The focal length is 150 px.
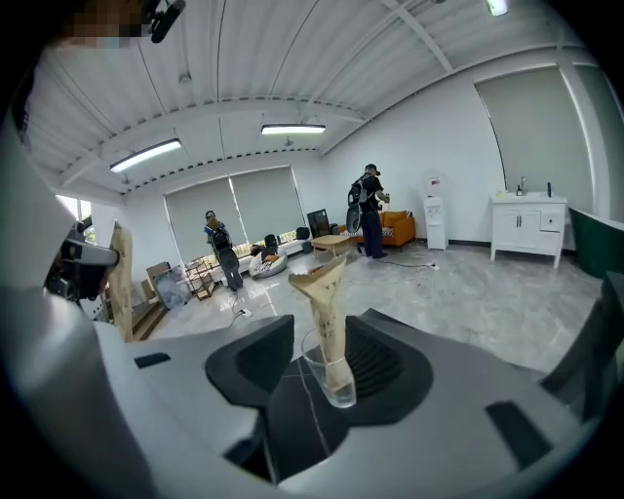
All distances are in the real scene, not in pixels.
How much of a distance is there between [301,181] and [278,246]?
1.969 metres

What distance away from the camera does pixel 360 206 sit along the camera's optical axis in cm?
218.9

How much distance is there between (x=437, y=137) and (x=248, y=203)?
168.51 inches

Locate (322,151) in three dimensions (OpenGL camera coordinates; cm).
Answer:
(15.3, 279.9, -396.2)

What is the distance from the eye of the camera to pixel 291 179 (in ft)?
13.086

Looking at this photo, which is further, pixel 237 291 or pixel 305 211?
pixel 305 211

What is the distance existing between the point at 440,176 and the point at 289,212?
3602 millimetres

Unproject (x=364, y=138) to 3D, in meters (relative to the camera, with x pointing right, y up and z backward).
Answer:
(1.057, 2.390, -2.802)

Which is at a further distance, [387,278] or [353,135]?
[353,135]

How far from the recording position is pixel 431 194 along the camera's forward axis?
1923 millimetres

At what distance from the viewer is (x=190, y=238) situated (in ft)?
9.931

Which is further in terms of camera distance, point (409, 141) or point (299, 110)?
point (409, 141)

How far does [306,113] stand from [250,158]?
2.067 meters

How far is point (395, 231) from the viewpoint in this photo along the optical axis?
2.293m

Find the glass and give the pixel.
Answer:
[335, 385]

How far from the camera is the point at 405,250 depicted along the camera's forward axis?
2.372m

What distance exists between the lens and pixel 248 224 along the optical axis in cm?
368.0

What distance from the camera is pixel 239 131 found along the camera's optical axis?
2124 millimetres
